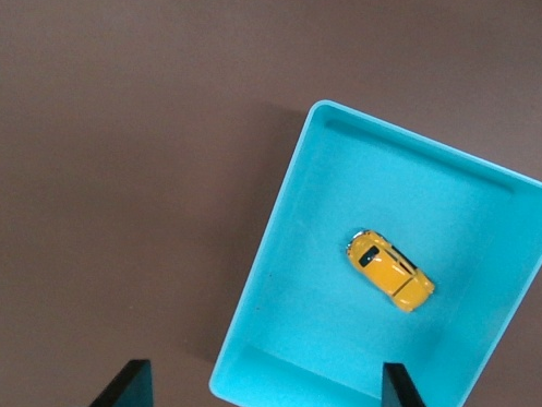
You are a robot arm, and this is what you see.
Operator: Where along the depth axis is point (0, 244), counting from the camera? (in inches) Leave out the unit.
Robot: 22.6
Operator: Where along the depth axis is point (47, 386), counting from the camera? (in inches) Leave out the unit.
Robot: 23.5
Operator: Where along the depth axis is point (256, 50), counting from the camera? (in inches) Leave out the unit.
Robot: 18.7
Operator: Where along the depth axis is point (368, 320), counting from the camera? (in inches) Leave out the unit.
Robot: 19.7
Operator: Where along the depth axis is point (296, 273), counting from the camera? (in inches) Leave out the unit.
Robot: 20.0
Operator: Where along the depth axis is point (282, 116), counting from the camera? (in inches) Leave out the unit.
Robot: 18.9
